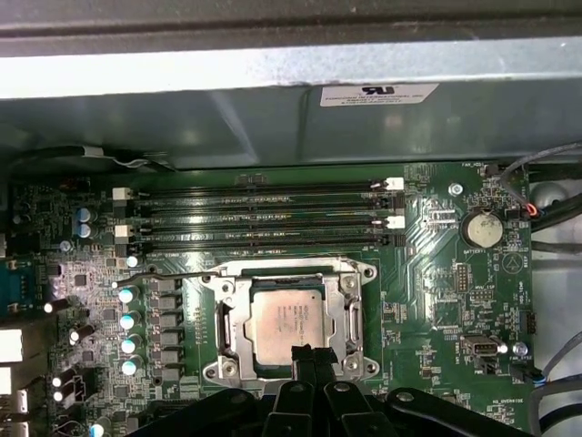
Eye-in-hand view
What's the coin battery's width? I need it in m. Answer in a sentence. The real-world width of the coin battery is close to 0.024 m.
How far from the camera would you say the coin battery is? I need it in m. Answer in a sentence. Along the camera's viewing axis, the coin battery is 0.202 m out.
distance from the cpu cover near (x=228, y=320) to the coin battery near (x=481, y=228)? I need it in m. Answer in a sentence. A string stretched from the cpu cover to the coin battery would measure 0.153 m.
